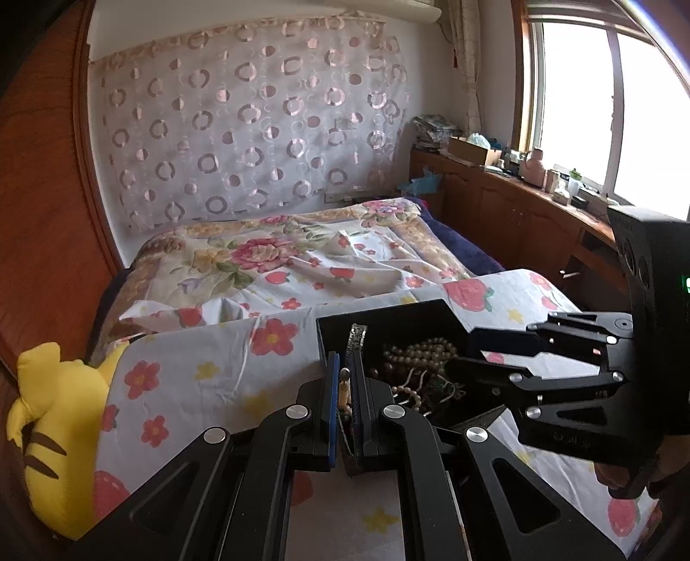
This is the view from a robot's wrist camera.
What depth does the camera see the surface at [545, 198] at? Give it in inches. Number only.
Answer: 40.2
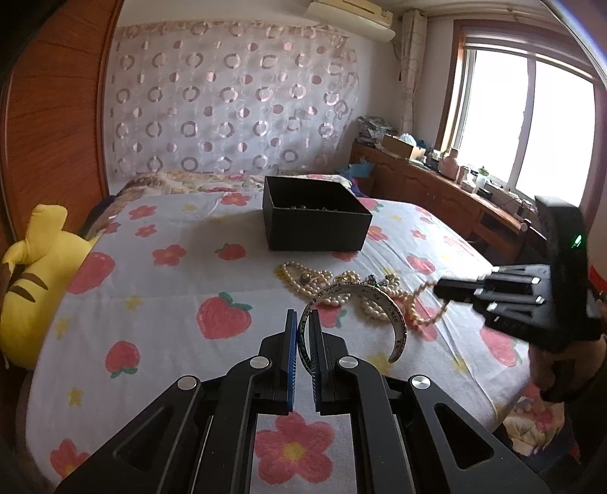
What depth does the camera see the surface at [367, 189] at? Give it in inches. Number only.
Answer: 78.0
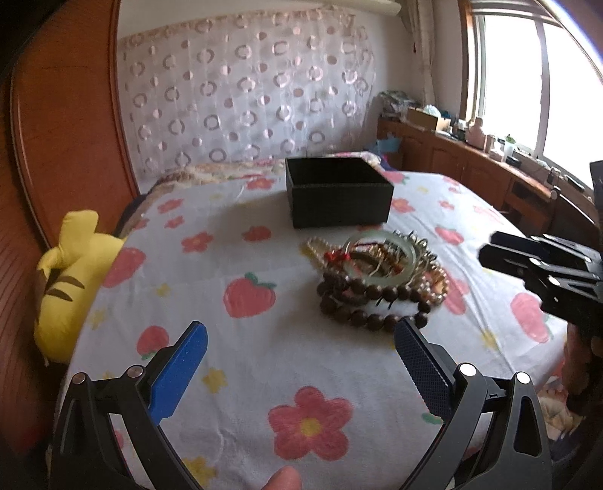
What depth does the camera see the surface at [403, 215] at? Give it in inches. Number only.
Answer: 12.6
